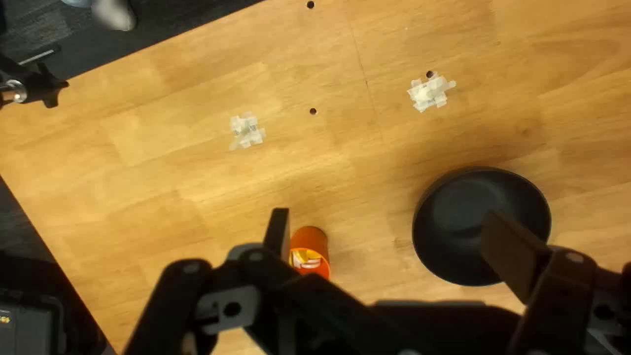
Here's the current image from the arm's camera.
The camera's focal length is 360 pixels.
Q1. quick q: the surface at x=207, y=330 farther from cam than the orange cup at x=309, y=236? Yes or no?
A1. no

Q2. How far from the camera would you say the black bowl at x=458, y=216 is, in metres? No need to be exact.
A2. 0.53 metres

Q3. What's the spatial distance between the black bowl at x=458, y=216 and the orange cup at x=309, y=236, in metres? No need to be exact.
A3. 0.22 metres

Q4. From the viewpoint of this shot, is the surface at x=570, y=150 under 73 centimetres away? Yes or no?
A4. yes

